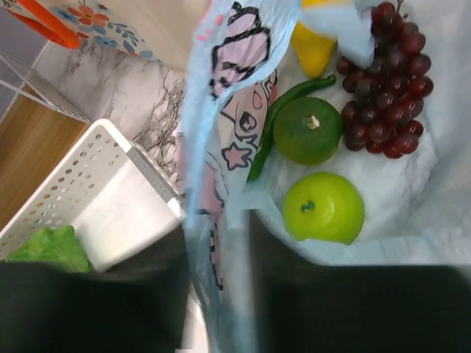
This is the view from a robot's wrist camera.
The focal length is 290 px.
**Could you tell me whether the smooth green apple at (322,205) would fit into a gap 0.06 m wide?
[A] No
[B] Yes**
[A] No

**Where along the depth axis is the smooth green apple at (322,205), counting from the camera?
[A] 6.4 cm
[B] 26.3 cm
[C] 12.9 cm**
[B] 26.3 cm

